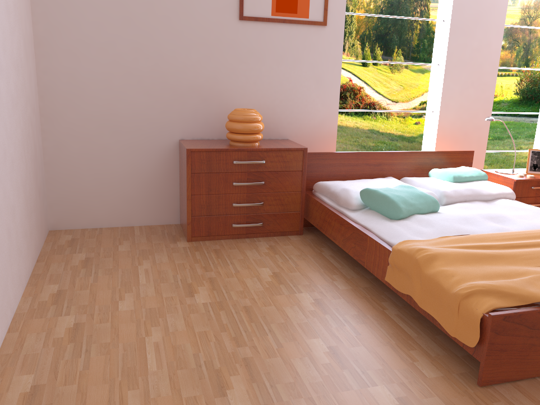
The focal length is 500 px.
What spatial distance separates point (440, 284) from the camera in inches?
81.0

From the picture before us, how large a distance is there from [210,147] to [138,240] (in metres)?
0.78

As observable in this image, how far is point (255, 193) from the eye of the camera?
334cm

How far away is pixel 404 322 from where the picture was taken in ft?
7.59

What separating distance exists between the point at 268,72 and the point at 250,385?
237cm

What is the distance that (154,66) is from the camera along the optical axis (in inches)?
131

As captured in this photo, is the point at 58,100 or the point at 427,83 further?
the point at 427,83

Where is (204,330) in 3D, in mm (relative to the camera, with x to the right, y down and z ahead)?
(-286, 561, 2186)

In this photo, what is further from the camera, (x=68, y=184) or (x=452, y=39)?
(x=452, y=39)

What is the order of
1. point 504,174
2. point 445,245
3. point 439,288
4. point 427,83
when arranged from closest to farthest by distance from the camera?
point 439,288 < point 445,245 < point 504,174 < point 427,83

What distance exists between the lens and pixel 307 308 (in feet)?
7.95

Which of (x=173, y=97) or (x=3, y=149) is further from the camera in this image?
(x=173, y=97)

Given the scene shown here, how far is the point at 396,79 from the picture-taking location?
6.05 meters

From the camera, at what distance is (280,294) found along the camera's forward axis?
101 inches

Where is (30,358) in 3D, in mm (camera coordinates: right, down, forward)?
(-930, 605, 1931)

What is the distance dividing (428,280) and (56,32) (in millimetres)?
2649

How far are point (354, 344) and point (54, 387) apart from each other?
1.18 meters

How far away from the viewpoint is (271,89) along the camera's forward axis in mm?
3597

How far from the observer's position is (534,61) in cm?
600

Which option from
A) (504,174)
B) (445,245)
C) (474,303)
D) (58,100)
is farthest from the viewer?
(504,174)

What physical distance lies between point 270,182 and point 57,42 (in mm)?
1609

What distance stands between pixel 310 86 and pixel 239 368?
2.35m

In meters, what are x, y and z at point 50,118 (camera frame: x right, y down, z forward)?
(-1.42, -0.55, 3.24)
